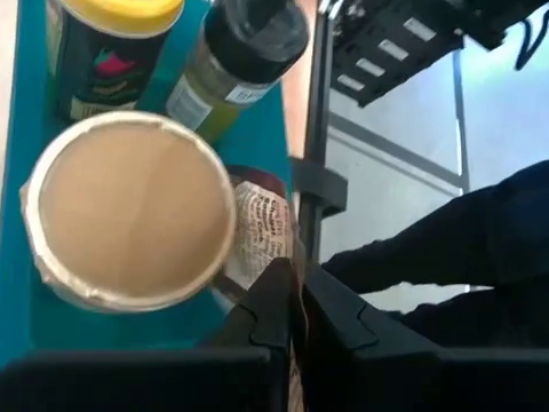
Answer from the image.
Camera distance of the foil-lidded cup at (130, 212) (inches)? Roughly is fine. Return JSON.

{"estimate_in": 4}

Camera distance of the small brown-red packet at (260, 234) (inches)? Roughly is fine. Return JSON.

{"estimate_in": 4}

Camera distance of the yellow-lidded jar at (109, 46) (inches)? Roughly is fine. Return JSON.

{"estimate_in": 5}

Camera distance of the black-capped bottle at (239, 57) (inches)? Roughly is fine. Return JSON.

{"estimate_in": 6}

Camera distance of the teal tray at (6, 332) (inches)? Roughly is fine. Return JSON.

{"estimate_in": 5}

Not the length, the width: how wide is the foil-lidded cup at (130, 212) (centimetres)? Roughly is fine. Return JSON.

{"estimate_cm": 6}

